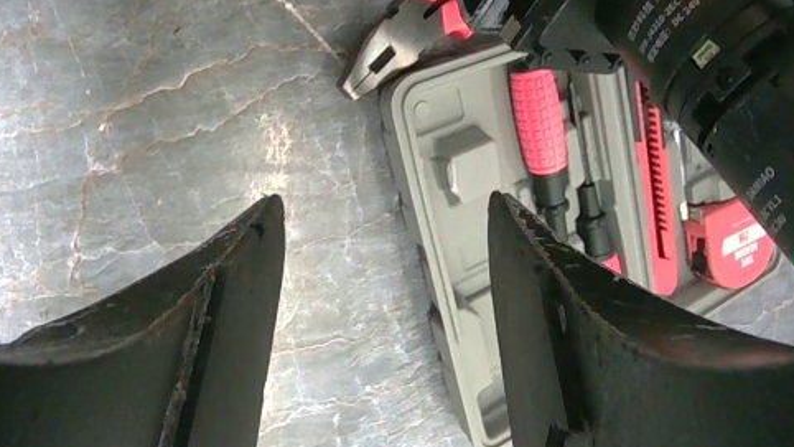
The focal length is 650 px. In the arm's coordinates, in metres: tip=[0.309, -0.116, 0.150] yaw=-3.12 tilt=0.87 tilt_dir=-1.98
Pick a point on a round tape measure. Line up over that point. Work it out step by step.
Round tape measure: pixel (732, 246)
Spot straight below the gripper: (240, 149)
Gap right in the picture: about 0.290 m
Gap up in the picture: about -0.073 m
Picture right, in the arm's axes = (cos(yaw), sin(yaw)) = (cos(-3.12), sin(-3.12)) = (-1.000, -0.022)
Picture up, in the arm's axes = (-sin(yaw), cos(yaw)) = (0.022, -1.000)
Move = gap right * picture right + gap up * picture up = 0.290 * (-1.000, -0.022) + (-0.073) * (0.022, -1.000) = (-0.292, 0.067) m
Target = tip + move = (0.309, -0.116) + (-0.292, 0.067) = (0.017, -0.049) m
Length of the move = sqrt((-0.292)^2 + 0.067^2) = 0.300 m
Lined up before moving (within 0.02 m)? 0.300 >= 0.02, so no
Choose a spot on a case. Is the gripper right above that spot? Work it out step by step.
Case: pixel (458, 277)
Spot straight below the gripper: (240, 149)
Gap right in the picture: about 0.109 m
Gap up in the picture: about -0.071 m
Picture right, in the arm's axes = (cos(yaw), sin(yaw)) = (cos(-3.12), sin(-3.12)) = (-1.000, -0.022)
Picture up, in the arm's axes = (-sin(yaw), cos(yaw)) = (0.022, -1.000)
Move = gap right * picture right + gap up * picture up = 0.109 * (-1.000, -0.022) + (-0.071) * (0.022, -1.000) = (-0.111, 0.069) m
Target = tip + move = (0.309, -0.116) + (-0.111, 0.069) = (0.198, -0.047) m
Length of the move = sqrt((-0.111)^2 + 0.069^2) = 0.131 m
Lined up (within 0.02 m)? 0.131 >= 0.02, so no
